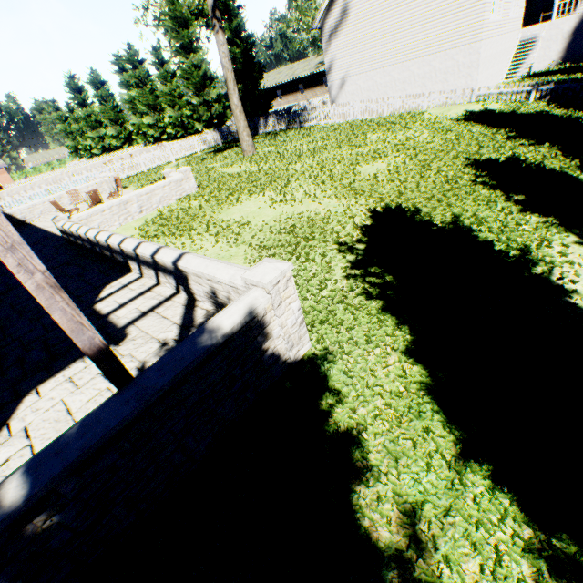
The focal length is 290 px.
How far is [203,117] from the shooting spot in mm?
34875

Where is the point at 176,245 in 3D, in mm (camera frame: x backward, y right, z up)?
(-8203, -3243, 1295)

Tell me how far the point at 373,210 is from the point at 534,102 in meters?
13.4

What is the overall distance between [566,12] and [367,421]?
111 ft

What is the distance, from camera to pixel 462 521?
2660 millimetres

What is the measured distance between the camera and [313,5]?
71.5 meters

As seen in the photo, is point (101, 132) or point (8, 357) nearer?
point (8, 357)

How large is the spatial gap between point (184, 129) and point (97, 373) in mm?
43727

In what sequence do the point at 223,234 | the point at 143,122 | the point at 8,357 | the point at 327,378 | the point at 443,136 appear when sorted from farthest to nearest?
the point at 143,122
the point at 443,136
the point at 223,234
the point at 8,357
the point at 327,378

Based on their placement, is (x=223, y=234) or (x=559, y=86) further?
(x=559, y=86)

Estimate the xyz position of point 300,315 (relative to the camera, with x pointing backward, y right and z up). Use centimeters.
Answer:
(-378, 11, -31)

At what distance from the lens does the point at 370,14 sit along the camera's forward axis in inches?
720

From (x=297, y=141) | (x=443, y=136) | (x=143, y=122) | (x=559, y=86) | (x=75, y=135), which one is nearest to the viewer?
(x=443, y=136)

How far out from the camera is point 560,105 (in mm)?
13492

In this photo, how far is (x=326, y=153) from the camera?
1355cm

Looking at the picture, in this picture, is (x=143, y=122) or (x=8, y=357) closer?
(x=8, y=357)

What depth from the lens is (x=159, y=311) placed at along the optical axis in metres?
5.10

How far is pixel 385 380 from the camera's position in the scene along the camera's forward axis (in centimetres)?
384

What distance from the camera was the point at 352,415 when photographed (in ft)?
11.7

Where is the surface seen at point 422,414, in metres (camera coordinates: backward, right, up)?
(-3.52, 1.58, -1.48)

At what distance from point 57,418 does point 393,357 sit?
14.5 feet

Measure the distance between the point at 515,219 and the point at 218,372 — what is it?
7.52 m

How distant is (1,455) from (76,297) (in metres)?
3.83
